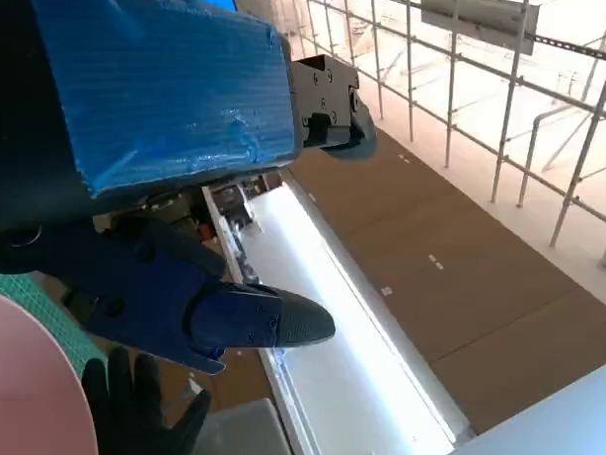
> Checking: how far is pixel (x=381, y=25) from my camera right now, in feet?
I'd estimate 12.1 ft.
> Checking: how far is pixel (x=592, y=267) from my camera right now, in feet?
I'd estimate 7.6 ft.
> Checking: how far is pixel (x=577, y=100) from my camera right now, in feet?
I'd estimate 8.0 ft.
> Checking: how far is pixel (x=598, y=47) from my camera right now, in feet?
I'd estimate 7.3 ft.
> Checking: how far is pixel (x=498, y=353) from my camera right now, in feet?
I'd estimate 6.2 ft.
> Checking: how far is pixel (x=244, y=239) from my camera right now, in feet?
I'd estimate 10.0 ft.
